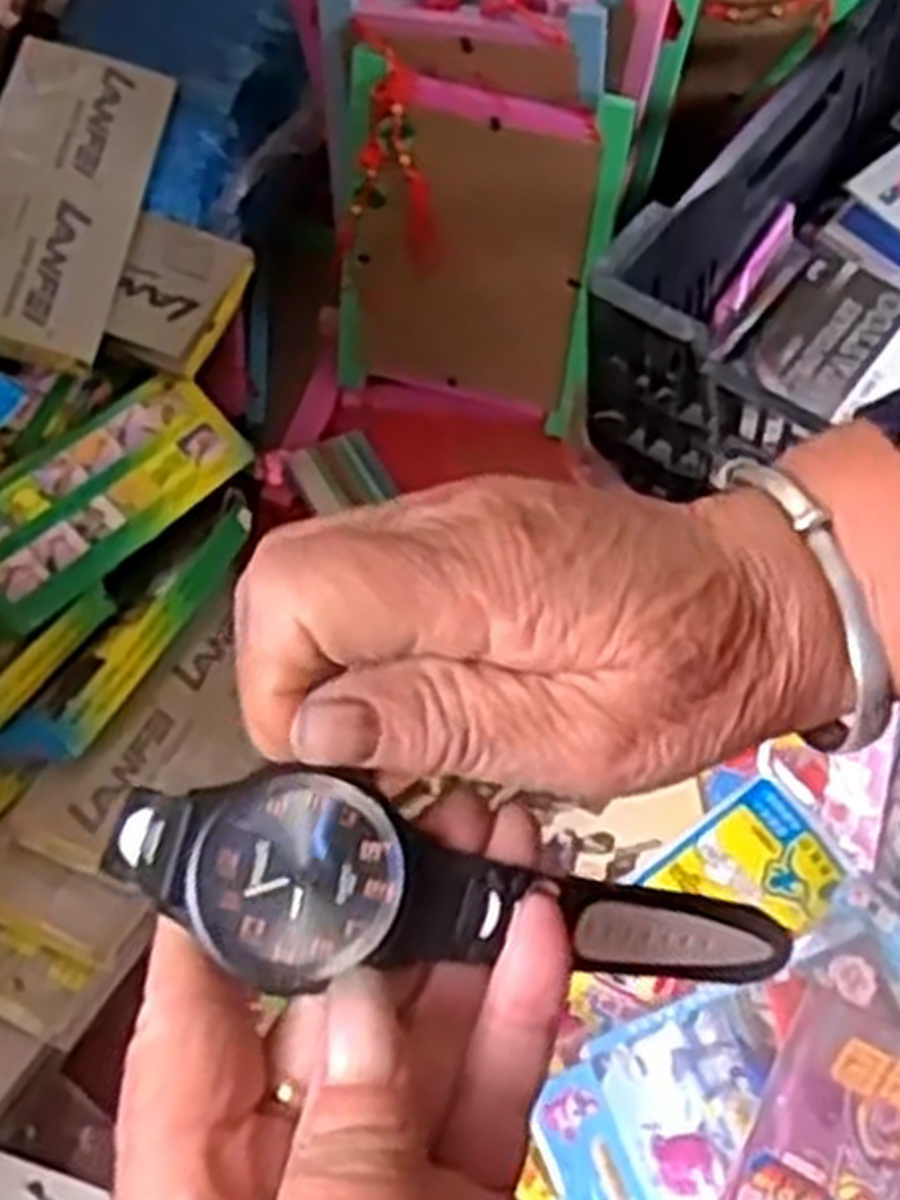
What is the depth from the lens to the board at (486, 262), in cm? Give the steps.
Edges: (617, 97), (549, 433)
Physical span across the line of sight ~ 19.9 cm
Span in the image = sqrt((617 - 549)**2 + (433 - 97)**2) = 343 px
Focal length ~ 1430 px
Distance = focal length * physical span / span in the image = 1430 * 19.9 / 343 = 83.0 cm
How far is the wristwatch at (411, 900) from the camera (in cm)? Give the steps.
Edges: (106, 850), (792, 942)
Physical span across the line of sight ~ 13.5 cm
Span in the image = sqrt((792 - 106)**2 + (942 - 850)**2) = 692 px
Distance = focal length * physical span / span in the image = 1430 * 13.5 / 692 = 27.9 cm
